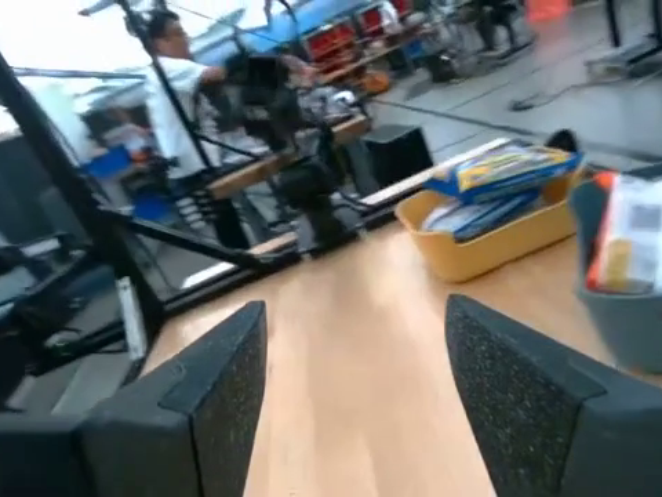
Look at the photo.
Say how far the tool tip is from the teal bin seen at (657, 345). Round it. Tell me briefly. Answer: Around 30 cm to the teal bin.
